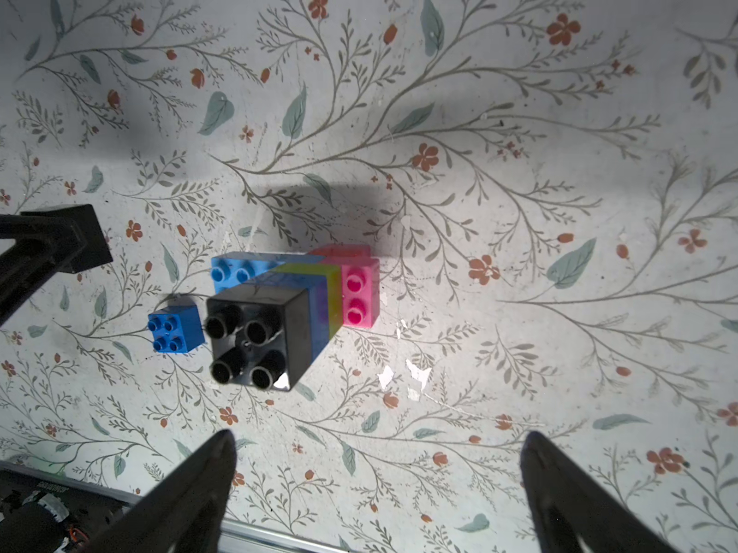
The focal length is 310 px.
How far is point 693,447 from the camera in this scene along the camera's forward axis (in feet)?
0.614

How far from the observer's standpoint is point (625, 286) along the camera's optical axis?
0.579 ft

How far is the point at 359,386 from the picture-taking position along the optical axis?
0.243 metres

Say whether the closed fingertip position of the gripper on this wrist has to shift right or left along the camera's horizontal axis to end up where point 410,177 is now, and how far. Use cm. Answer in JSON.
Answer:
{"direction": "right", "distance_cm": 2.2}

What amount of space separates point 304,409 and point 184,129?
0.222 metres

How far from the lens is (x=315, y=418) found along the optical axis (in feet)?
0.858

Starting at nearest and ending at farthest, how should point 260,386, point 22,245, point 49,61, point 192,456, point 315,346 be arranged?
1. point 192,456
2. point 260,386
3. point 315,346
4. point 22,245
5. point 49,61

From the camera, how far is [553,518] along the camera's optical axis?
0.263 ft

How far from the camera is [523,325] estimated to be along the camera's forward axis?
0.198m

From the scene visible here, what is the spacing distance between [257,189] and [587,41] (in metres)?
0.215

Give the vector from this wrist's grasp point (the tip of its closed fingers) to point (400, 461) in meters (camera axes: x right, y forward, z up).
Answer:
(0.021, 0.153, -0.089)

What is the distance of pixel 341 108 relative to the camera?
19.7 centimetres

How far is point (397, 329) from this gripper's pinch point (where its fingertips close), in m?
0.128

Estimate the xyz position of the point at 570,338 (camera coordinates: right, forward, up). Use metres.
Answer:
(0.129, 0.192, -0.037)

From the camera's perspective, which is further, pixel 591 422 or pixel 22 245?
pixel 591 422

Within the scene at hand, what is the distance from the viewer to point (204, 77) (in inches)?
8.53

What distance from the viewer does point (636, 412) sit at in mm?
192

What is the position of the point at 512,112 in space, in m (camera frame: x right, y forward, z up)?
(0.082, 0.172, 0.088)

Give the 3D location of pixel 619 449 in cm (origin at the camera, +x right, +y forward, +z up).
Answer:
(16.7, 20.0, -10.7)

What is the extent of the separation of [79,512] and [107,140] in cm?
39.4

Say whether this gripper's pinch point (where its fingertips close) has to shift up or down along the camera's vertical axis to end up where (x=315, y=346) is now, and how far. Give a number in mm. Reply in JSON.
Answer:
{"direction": "up", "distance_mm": 21}

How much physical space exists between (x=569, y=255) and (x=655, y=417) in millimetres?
113

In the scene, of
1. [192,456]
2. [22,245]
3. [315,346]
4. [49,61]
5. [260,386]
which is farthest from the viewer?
[49,61]

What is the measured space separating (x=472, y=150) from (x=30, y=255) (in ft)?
0.782

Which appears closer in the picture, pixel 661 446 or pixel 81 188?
pixel 661 446

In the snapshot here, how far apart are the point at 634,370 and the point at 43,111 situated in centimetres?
47.2

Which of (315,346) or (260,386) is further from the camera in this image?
(315,346)
